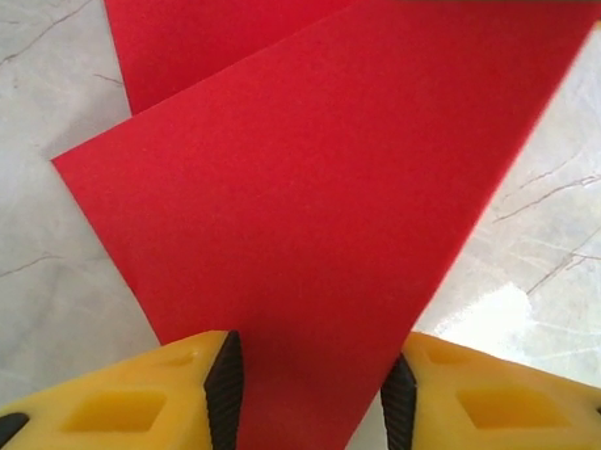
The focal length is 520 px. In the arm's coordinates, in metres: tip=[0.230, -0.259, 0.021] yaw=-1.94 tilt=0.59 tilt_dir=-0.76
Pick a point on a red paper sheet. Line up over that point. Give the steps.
Red paper sheet: at (294, 201)
Spot straight below the gripper: (310, 358)
Offset right in the picture ≈ -0.006 m
Offset up in the picture ≈ 0.028 m
Picture right, in the arm's axes = (cos(yaw), sin(yaw)) = (cos(-1.94), sin(-1.94)) = (-0.361, -0.933)
Picture up, in the arm's axes = (-sin(yaw), cos(yaw)) = (0.933, -0.361)
Move = offset right * picture right + offset up * picture up = -0.006 * (-0.361, -0.933) + 0.028 * (0.933, -0.361) = (0.028, -0.005) m
Target = tip + move = (0.230, -0.259) + (0.028, -0.005) = (0.258, -0.264) m
Length of the move = sqrt(0.028^2 + (-0.005)^2) = 0.028 m
Already lined up (within 0.02 m)? 0.028 >= 0.02, so no
